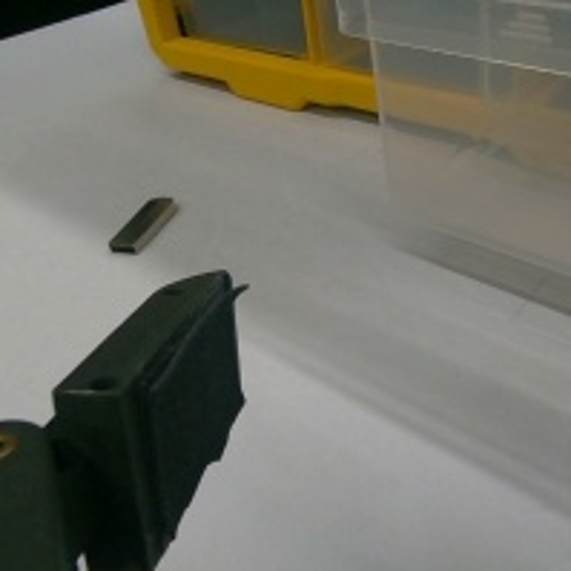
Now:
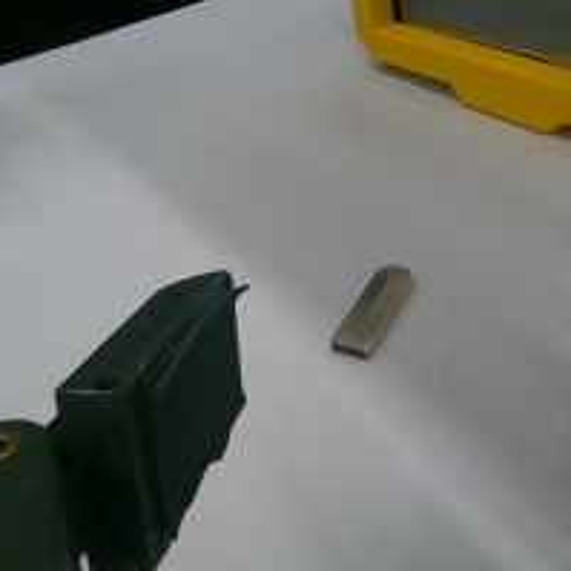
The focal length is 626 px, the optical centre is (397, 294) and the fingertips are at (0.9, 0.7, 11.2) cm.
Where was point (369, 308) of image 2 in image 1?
[138, 222]
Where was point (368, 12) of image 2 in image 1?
[157, 30]
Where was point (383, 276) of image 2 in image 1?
[151, 204]
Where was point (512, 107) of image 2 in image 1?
[269, 92]
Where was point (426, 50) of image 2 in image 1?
[205, 56]
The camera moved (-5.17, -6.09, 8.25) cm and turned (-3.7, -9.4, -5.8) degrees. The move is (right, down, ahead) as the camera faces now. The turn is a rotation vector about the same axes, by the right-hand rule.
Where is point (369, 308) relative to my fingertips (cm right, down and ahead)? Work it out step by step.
Match in image 1: (138, 222)
Lens distortion: small
With the camera's turn undone = (138, 222) rotated by (3.7, 9.4, 5.8) degrees = (259, 166)
Parallax in y = 166 - 308 = -142 px
Pixels from centre = 166 - 294 = -128 px
Depth = (focal length * move down - pixels from centre * move ahead) / parallax = (626 * (-6.09) - (-128) * 8.25) / (-142) = (-3812.34 - (-1056)) / (-142) = -2756.34 / (-142) = 19.4 cm
Right of the camera = (x - centre x) * depth / focal length = (369 - 397) * 19.4 / 626 = -0.9 cm
Down from the camera = (y - centre y) * depth / focal length = (308 - 294) * 19.4 / 626 = 0.4 cm
From the fingertips = (right, down, depth) - fingertips = (-0.9, 0.4, 19.4) - (0.9, 0.7, 11.2) = (-1.8, -0.3, 8.2) cm
Is that point where the fingertips would close? no
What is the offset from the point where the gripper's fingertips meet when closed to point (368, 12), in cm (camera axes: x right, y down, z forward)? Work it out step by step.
Match in image 1: (157, 30)
Lens distortion: small
With the camera's turn undone = (157, 30) rotated by (3.7, 9.4, 5.8) degrees = (292, -24)
Parallax in x = 292 - 368 = -76 px
Pixels from centre = 292 - 397 = -105 px
Depth = (focal length * move right - pixels from centre * move ahead) / parallax = (626 * (-5.17) - (-105) * 8.25) / (-76) = (-3236.42 - (-866.25)) / (-76) = -2370.17 / (-76) = 31.2 cm
Right of the camera: about -1.5 cm
Down from the camera: about -14.2 cm
From the fingertips = (right, down, depth) - fingertips = (-1.5, -14.2, 31.2) - (0.9, 0.7, 11.2) = (-2.4, -14.9, 20.0) cm
Is that point where the fingertips would close? no
